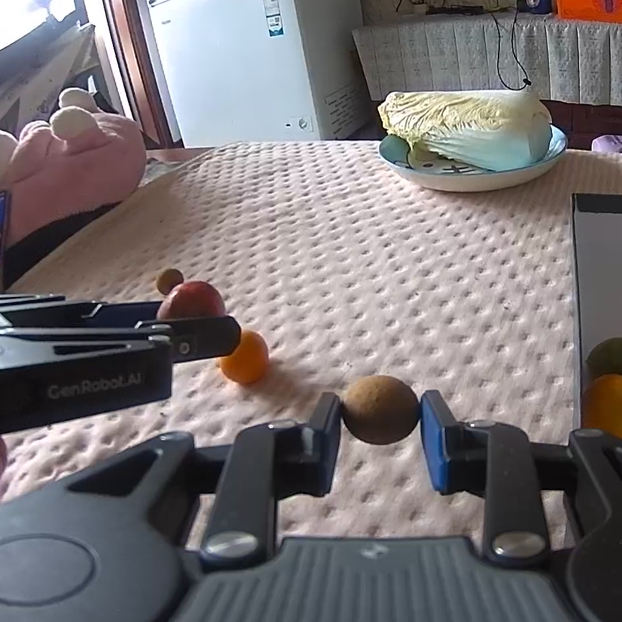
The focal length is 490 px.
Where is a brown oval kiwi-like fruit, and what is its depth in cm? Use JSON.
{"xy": [381, 407], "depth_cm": 13.0}
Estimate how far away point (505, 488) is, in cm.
7.0
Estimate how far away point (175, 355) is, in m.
0.183
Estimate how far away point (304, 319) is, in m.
0.347
